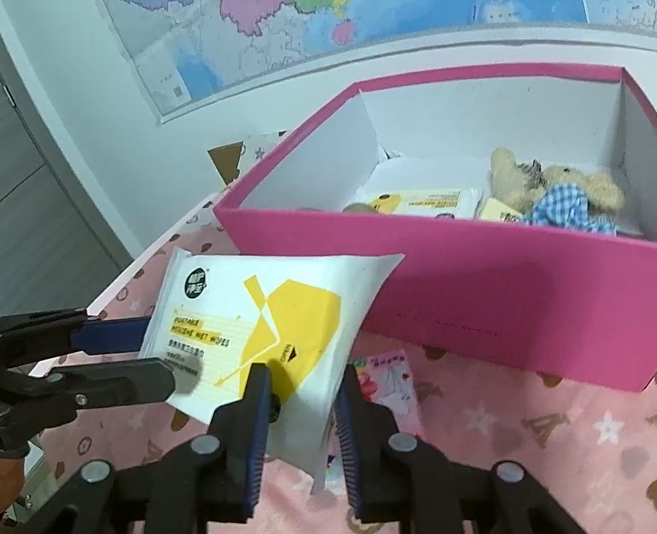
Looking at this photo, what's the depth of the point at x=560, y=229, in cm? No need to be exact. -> Around 12 cm.
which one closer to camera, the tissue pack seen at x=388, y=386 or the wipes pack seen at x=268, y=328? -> The wipes pack.
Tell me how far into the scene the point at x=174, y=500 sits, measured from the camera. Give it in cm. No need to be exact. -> Around 6 cm.
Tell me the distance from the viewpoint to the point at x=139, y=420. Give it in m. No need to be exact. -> Around 0.25 m.
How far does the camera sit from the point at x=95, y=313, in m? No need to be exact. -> Around 0.40 m.
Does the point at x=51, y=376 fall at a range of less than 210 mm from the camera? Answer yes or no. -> Yes.
